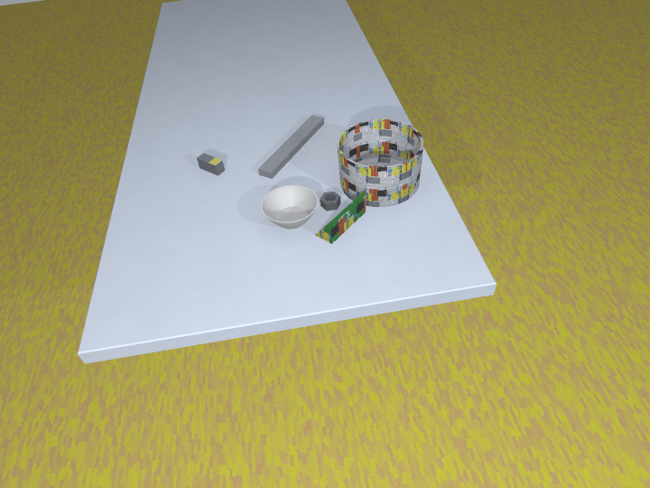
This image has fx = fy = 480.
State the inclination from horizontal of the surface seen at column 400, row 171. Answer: about 89 deg
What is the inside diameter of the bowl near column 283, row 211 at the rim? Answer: about 9.5 centimetres
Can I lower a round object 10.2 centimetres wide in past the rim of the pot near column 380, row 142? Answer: yes
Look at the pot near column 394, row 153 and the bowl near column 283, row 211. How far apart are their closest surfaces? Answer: about 6.3 centimetres
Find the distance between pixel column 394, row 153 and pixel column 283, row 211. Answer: about 25.3 centimetres
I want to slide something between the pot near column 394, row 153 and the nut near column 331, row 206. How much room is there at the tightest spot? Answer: about 2.0 centimetres
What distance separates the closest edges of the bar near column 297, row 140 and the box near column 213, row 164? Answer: about 7.5 centimetres
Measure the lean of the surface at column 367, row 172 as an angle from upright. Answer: about 0 deg
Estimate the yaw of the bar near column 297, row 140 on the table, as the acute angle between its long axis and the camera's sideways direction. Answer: about 62 deg
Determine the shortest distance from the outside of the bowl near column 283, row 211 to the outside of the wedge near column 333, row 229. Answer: about 2.7 centimetres
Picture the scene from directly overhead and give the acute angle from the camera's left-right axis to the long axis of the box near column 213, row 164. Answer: about 34 deg
